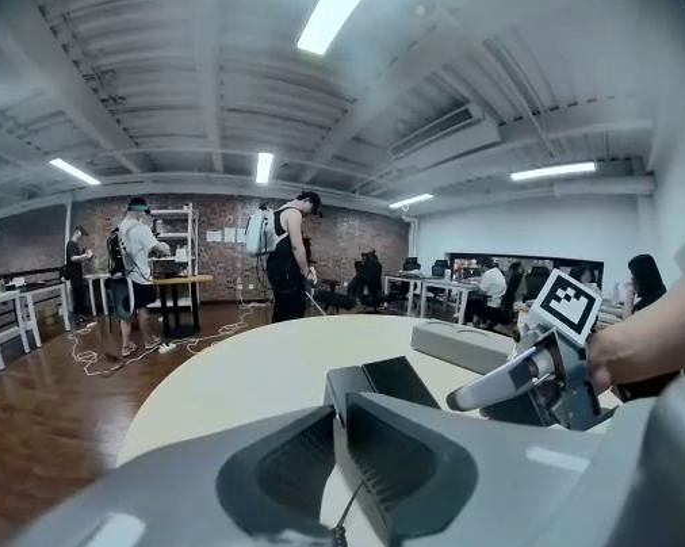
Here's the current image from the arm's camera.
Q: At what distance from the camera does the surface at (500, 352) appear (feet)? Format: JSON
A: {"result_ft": 1.1}
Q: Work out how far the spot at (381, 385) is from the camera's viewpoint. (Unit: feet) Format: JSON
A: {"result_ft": 0.7}
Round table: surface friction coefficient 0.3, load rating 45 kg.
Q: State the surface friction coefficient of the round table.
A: The round table's surface friction coefficient is 0.3.
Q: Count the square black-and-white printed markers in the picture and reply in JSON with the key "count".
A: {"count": 1}
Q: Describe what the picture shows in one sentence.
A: A gripper is at a pale round table with a gray box on it, with another person's arm and a handheld device on the right, while several people stand or sit in a brick-walled room behind.
